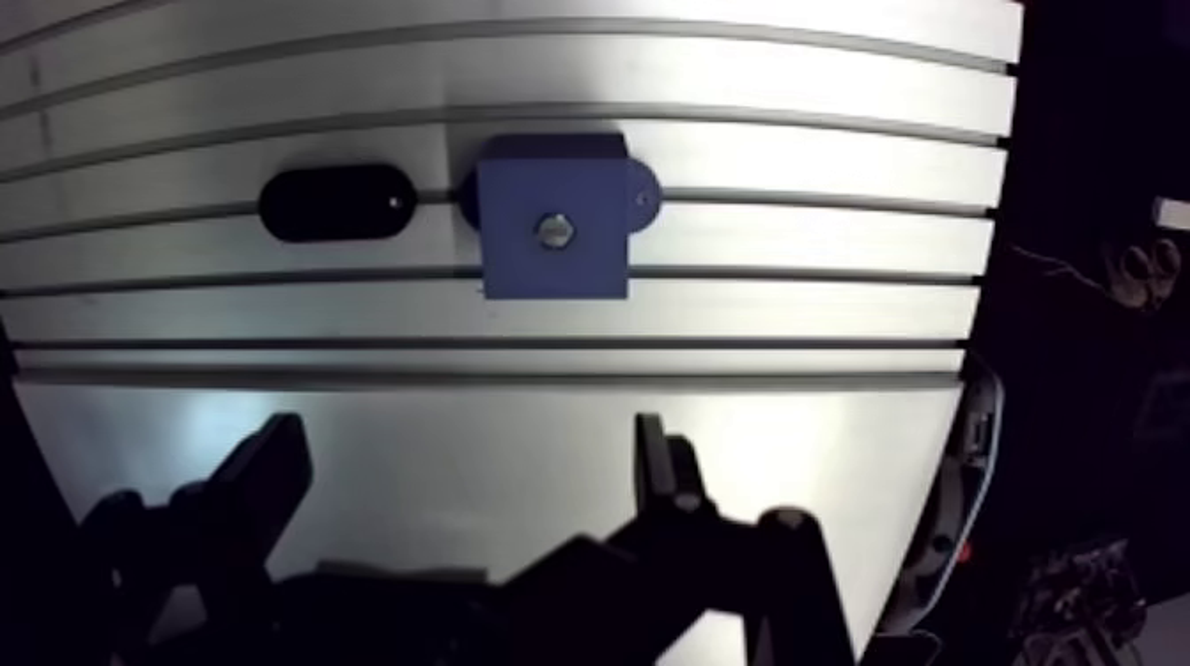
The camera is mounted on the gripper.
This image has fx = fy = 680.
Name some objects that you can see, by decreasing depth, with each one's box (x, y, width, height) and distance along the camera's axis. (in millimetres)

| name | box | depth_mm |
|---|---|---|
| black oval plate | [259, 165, 159, 78] | 381 |
| blue square block | [476, 136, 154, 163] | 324 |

